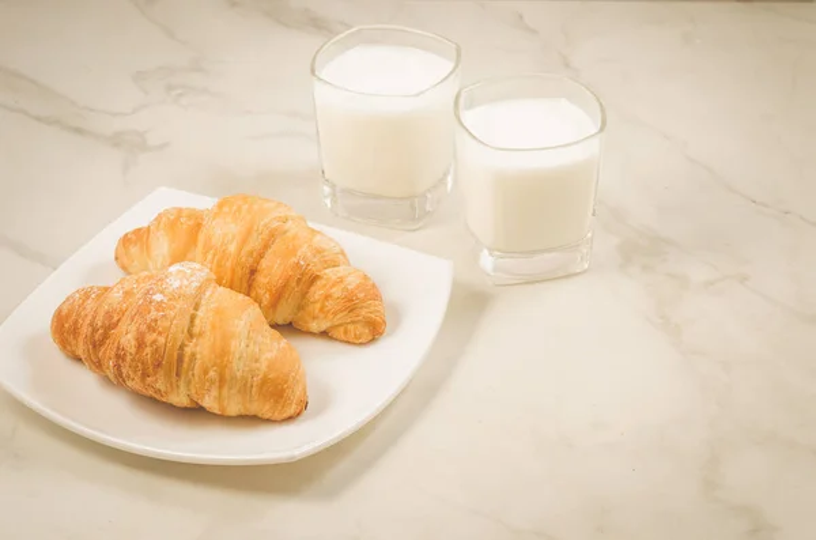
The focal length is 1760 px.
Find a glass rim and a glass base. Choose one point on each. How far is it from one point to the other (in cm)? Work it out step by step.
Glass rim: pixel (521, 78), depth ≈ 93.8 cm
Glass base: pixel (385, 206), depth ≈ 98.3 cm
Gap across the image ≈ 9.9 cm
Depth gap = 98.3 - 93.8 = 4.5 cm
Distance = √(gap across the image² + depth gap²) = √(9.9² + 4.5²) = 10.9 cm
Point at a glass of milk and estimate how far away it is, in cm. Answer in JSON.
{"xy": [528, 174], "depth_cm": 89.5}
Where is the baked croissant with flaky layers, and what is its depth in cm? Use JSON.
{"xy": [265, 263], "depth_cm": 88.0}
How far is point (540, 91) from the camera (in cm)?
93.9
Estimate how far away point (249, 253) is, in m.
0.881
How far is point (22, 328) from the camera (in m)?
0.882
